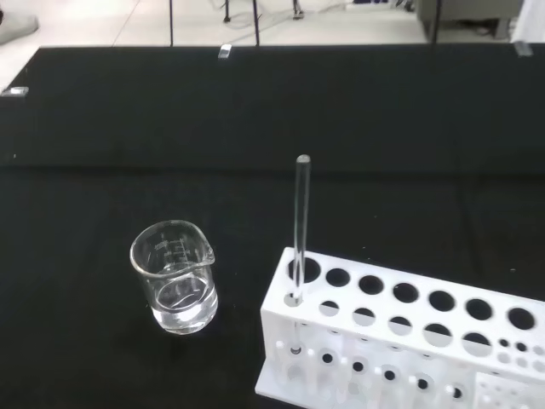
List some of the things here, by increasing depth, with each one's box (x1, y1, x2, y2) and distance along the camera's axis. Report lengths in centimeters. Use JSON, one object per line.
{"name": "white test tube rack", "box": [255, 248, 545, 409], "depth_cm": 40.5}
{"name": "clear glass beaker", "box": [130, 220, 218, 334], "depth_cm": 52.2}

